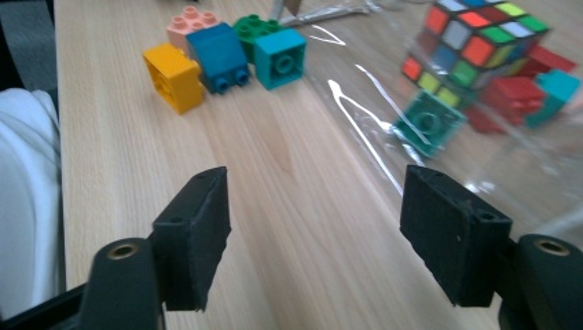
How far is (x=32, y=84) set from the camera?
0.969 m

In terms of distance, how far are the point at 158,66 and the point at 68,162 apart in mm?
77

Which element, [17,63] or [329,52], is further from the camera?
[17,63]

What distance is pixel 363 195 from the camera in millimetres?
177

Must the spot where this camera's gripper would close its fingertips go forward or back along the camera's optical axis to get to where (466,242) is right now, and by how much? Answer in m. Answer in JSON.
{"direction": "back", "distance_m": 0.044}

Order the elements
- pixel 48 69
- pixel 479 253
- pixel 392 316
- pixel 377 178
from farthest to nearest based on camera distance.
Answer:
pixel 48 69 → pixel 377 178 → pixel 392 316 → pixel 479 253

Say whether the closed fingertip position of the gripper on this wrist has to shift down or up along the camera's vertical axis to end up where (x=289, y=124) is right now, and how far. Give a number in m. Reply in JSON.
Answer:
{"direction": "up", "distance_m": 0.034}

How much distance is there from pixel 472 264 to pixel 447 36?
0.592 feet

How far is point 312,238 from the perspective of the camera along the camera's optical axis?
0.526 feet

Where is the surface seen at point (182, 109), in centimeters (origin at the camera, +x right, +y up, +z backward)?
(-7.2, 3.7, -19.8)

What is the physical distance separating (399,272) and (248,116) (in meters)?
0.133

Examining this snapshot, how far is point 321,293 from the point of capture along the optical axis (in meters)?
0.145

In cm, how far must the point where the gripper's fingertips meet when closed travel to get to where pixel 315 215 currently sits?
6.0

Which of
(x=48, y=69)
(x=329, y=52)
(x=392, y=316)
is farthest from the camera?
(x=48, y=69)

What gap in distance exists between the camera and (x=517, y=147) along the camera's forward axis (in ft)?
0.685

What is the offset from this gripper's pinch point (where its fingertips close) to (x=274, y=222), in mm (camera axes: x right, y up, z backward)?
(-18, -24, -51)

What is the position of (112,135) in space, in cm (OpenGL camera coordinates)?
(-11.3, 1.9, -18.7)

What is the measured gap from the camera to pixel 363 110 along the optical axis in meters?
0.217

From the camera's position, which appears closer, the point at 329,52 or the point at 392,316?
the point at 392,316

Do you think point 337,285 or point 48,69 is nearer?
point 337,285

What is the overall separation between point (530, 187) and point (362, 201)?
0.368 ft

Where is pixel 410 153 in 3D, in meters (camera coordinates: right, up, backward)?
(0.079, 0.008, -0.198)

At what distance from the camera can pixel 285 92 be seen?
221mm

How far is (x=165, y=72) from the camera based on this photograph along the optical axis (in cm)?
17.8

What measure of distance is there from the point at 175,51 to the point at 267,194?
0.109 metres

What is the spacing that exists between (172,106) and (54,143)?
119 mm

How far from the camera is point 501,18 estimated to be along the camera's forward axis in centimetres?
19.3
